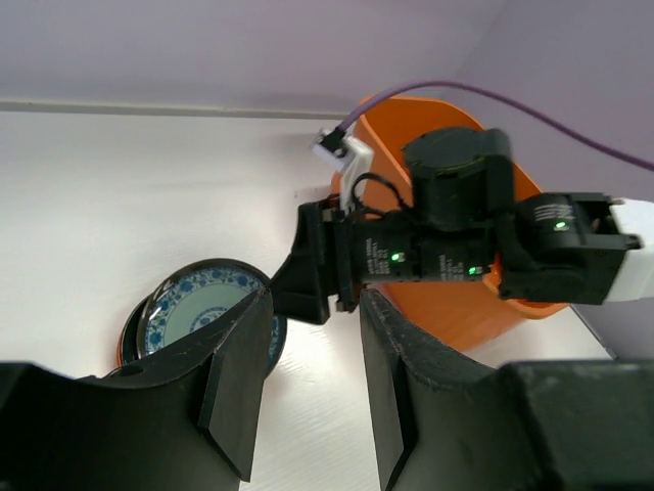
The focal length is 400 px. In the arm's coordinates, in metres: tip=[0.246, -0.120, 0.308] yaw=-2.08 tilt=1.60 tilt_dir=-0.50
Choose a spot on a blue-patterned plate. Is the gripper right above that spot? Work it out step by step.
Blue-patterned plate: pixel (200, 292)
Going straight down, the gripper lands at: (197, 467)
Error right in the picture ≈ -0.033 m
Error up in the picture ≈ 0.154 m
Picture right, in the arm's axes = (cos(yaw), sin(yaw)) = (cos(-2.08), sin(-2.08)) = (-0.487, -0.873)
Picture up, in the arm's axes = (-sin(yaw), cos(yaw)) = (0.873, -0.487)
Move = error right · picture right + error up · picture up = -0.033 · (-0.487, -0.873) + 0.154 · (0.873, -0.487) = (0.151, -0.046) m
Target = tip + move = (0.246, -0.120) + (0.151, -0.046) = (0.397, -0.166) m
Distance to move = √(0.151² + (-0.046)²) = 0.158 m
Lined up (within 0.02 m)? 0.158 ≥ 0.02, so no
